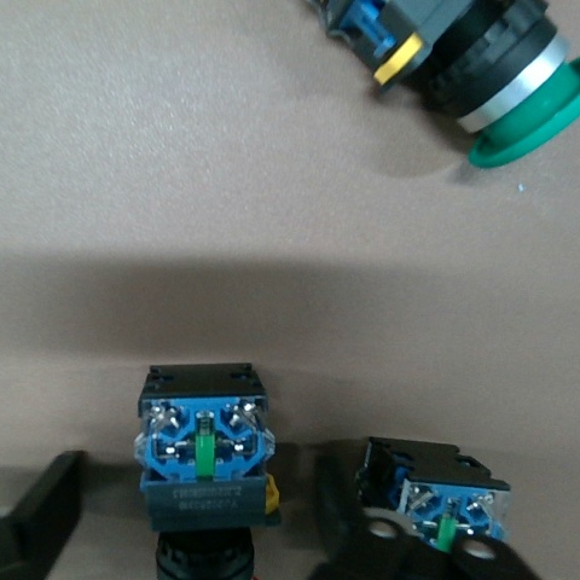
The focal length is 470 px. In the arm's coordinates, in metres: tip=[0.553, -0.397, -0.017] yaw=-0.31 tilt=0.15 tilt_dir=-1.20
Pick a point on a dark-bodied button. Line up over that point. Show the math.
Dark-bodied button: at (199, 453)
Spot straight below the gripper: (197, 472)
Error right in the image: about 0.000 m
Error up in the image: about 0.029 m
Image right, in the arm's axes = (cos(yaw), sin(yaw)) = (cos(-0.31), sin(-0.31)) = (0.952, -0.305)
Image up, in the arm's axes = (-sin(yaw), cos(yaw)) = (0.305, 0.952)
Move = error right * image right + error up * image up = 0.000 * (0.952, -0.305) + 0.029 * (0.305, 0.952) = (0.009, 0.028) m
Goal = tip + move = (0.553, -0.397) + (0.009, 0.028) = (0.562, -0.369) m
Length of the move = sqrt(0.009^2 + 0.028^2) = 0.029 m
Already lined up (within 0.02 m)? 0.029 >= 0.02, so no
